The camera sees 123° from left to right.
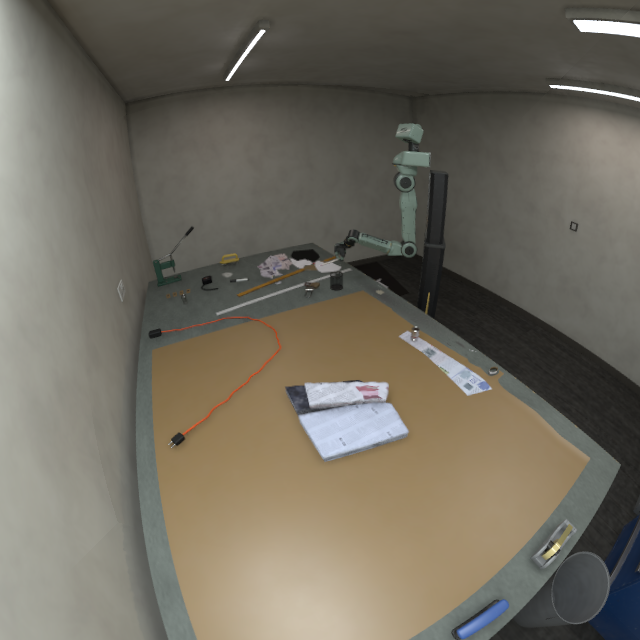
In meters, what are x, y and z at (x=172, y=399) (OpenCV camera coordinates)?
(-0.604, 0.325, 1.093)

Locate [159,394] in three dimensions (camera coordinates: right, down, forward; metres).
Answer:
(-0.680, 0.315, 1.115)

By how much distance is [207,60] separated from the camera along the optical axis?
1535mm

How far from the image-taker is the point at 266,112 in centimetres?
272.5

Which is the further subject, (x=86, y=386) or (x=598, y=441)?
(x=598, y=441)

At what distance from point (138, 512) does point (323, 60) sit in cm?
315.6

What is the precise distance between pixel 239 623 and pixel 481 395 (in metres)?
1.112

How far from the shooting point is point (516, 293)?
296.3cm

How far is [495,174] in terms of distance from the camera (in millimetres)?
2710

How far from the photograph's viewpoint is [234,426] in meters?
0.986

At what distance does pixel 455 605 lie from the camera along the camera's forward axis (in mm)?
434

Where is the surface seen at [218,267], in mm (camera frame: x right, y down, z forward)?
(-822, -425, 2302)

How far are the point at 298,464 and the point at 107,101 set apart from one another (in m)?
2.552

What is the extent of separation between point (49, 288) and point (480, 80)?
3.528 metres

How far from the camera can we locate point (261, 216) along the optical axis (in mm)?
3323

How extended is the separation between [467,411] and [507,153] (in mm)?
3010

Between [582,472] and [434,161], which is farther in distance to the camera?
[434,161]

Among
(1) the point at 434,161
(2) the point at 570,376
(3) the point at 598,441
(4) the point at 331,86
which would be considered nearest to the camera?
(3) the point at 598,441

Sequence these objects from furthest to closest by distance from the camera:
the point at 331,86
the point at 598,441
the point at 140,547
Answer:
the point at 331,86 > the point at 598,441 > the point at 140,547

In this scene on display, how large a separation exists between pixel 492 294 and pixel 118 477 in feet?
12.777

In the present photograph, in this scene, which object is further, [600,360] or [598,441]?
[600,360]

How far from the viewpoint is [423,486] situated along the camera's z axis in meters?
0.754

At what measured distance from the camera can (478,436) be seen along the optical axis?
34.59 inches
